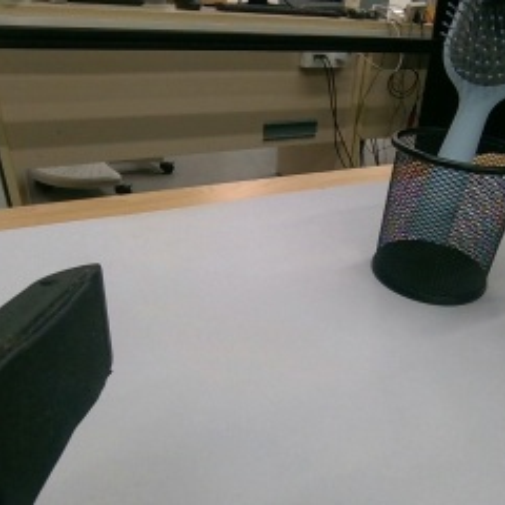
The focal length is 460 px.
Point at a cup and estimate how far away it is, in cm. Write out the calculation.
Pixel: (451, 196)
Opposite edges: (387, 207), (503, 227)
Apparent span = √((503 - 387)² + (227 - 207)²) = 118 px
Physical span ≈ 7.3 cm
Distance from the camera = focal length × physical span / apparent span = 460 × 7.3 / 118 = 28.5 cm
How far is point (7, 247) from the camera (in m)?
0.336
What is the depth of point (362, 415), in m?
0.219
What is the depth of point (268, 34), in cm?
111.7
